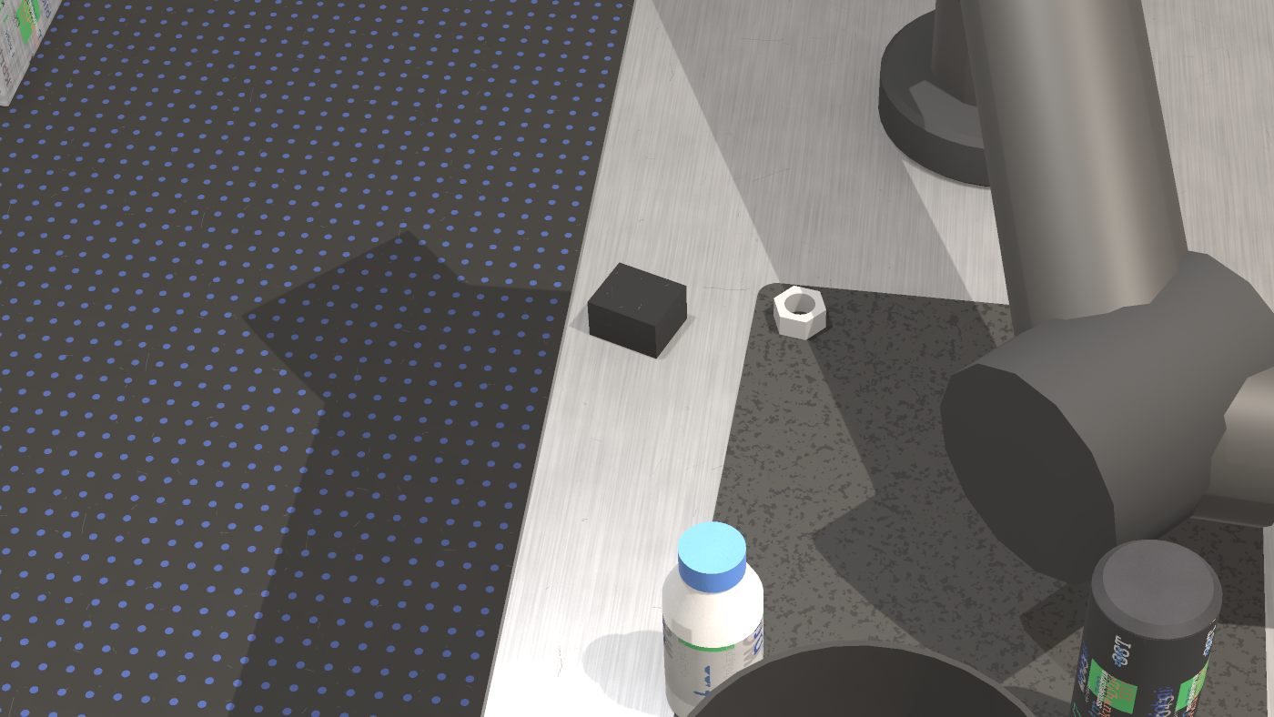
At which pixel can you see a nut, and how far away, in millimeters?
[799,303], 1253 millimeters

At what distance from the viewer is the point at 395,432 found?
7.405 ft

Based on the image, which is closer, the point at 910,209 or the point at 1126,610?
the point at 1126,610

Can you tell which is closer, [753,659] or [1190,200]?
[753,659]

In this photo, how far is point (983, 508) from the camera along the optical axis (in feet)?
3.436

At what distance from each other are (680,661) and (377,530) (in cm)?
116.4

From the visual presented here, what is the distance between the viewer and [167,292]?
241.2 cm

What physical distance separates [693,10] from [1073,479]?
57.3 cm

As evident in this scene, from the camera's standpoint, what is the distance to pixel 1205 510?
3.316 ft

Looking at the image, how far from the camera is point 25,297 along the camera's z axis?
7.921 feet

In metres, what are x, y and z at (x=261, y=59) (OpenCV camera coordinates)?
(-0.441, -0.351, 2.692)

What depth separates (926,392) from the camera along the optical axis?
3.970 ft

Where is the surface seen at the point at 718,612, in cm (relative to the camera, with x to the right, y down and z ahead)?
(3.6, 11.2, 100.8)

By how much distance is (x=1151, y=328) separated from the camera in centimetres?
99.1

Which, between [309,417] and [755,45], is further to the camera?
[309,417]

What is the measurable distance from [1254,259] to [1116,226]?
0.964ft

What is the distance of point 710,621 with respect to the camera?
1.009 metres

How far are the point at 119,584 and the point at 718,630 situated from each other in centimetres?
123.7
